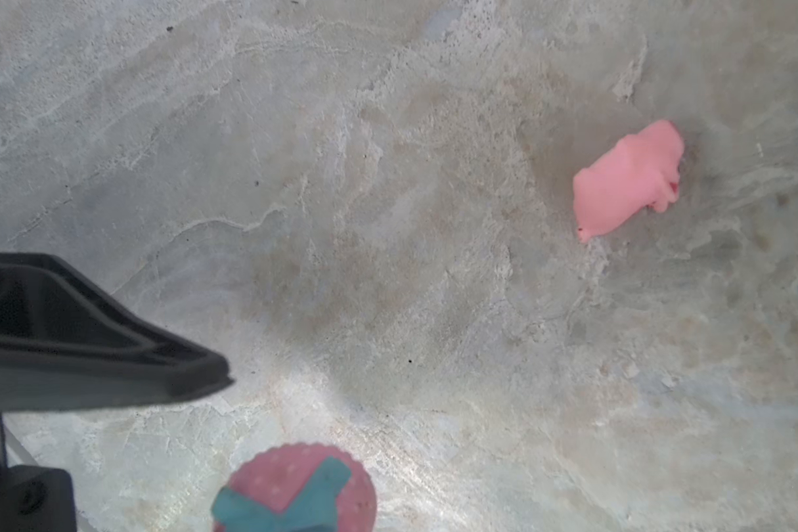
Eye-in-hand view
Query: Would you say the teal bow is closer to the viewer than the small pig, or farther from the viewer?
A. closer
B. farther
Result: A. closer
Query: Would a person carrying the small pig over to the teal bow have to move it toward the right or the left side of the photo?
A. left
B. right
Result: A. left
Query: Quick check: is the small pig narrow enough for fingers that open to 1.2 cm?
A. No
B. Yes
Result: A. No
Query: When the teal bow is moved to the small pig, is the motion up or down in the image?
A. up
B. down
Result: A. up
